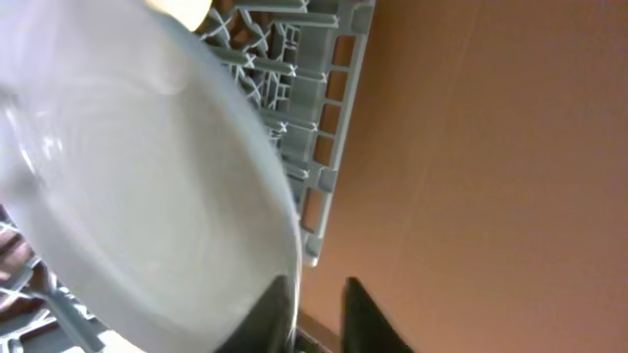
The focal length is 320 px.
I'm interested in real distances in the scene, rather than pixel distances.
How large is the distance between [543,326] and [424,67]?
1.190 ft

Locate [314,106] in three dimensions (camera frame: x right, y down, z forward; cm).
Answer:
(0.4, -8.4, 38.2)

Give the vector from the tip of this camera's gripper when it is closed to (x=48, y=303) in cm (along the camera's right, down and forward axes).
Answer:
(-20.8, 6.6, 15.5)

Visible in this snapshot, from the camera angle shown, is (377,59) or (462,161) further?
(377,59)

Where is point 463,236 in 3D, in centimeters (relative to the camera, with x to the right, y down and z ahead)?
(20.6, 8.2, 43.0)

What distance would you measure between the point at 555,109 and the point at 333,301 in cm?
43.2

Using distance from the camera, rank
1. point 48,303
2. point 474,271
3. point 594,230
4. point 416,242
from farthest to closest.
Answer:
1. point 416,242
2. point 474,271
3. point 594,230
4. point 48,303

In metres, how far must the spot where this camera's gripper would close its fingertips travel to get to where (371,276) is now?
0.448

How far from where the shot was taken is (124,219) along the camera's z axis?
16.4cm

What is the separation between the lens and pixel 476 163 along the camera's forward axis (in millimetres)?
406

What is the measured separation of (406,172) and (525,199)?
14.8cm

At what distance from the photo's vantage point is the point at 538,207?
1.238ft

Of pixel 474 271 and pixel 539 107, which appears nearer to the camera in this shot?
pixel 539 107

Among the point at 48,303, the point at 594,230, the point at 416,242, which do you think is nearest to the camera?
the point at 48,303

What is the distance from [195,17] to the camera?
180 mm

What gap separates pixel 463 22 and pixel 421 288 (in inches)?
14.51

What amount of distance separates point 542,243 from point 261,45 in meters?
0.402

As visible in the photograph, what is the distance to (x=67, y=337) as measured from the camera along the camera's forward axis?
10.26 inches

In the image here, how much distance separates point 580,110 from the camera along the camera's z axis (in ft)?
1.121

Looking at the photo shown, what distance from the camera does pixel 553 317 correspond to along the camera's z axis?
387 mm

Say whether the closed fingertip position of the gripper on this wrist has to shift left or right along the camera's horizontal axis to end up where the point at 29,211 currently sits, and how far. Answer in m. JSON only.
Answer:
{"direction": "left", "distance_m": 0.145}

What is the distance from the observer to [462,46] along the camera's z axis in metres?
0.395

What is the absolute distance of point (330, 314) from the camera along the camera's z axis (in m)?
0.570

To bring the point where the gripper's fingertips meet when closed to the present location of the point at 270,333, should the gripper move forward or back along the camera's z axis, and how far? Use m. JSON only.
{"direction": "back", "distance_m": 0.032}

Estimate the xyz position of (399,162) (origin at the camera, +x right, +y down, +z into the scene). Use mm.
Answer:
(128, -20, 460)

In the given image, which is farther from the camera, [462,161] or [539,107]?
[462,161]

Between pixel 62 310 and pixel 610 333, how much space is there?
0.557 metres
